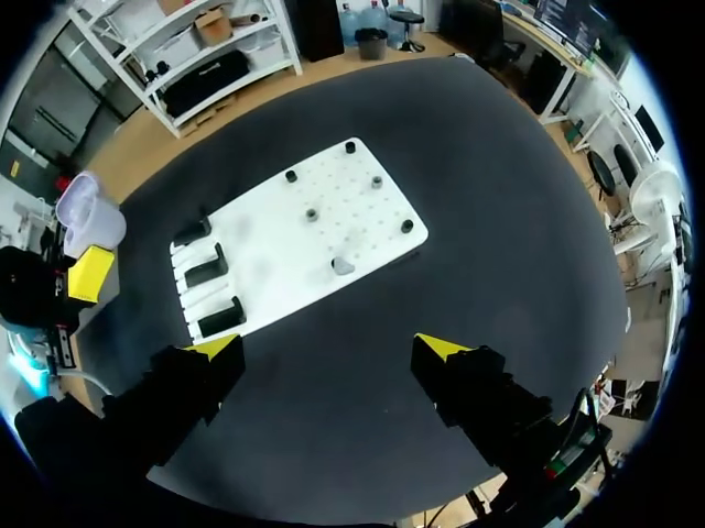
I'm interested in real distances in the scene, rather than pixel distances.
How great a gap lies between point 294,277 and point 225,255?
0.093 metres

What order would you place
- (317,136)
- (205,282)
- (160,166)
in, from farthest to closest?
(160,166), (317,136), (205,282)

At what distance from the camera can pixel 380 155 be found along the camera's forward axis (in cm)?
26.8

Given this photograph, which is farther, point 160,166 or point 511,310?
point 160,166

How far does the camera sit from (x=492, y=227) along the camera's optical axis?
0.229 m

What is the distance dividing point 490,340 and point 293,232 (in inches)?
9.69

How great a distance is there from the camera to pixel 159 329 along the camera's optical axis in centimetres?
24.6

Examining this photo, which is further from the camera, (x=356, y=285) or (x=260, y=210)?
(x=260, y=210)

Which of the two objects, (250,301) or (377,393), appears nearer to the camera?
(377,393)

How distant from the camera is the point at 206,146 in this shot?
321 millimetres

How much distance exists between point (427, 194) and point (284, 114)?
249 mm

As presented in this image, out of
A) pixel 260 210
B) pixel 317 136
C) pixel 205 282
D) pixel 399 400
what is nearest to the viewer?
pixel 399 400

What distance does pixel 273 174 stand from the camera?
28.1cm

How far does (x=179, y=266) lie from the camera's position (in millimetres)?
260

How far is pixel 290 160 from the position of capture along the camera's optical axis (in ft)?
0.930

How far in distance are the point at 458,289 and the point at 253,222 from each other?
0.785ft

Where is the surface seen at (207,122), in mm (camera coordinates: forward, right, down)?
(1422, -1036, -1076)

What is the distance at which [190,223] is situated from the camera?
0.281 metres

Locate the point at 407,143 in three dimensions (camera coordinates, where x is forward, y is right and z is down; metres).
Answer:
(0.270, 0.091, -0.149)

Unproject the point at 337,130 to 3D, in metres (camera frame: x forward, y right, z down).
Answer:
(0.288, 0.000, -0.175)

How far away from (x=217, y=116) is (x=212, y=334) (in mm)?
1901

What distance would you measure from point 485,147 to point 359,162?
0.620 ft

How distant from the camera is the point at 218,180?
0.293 metres
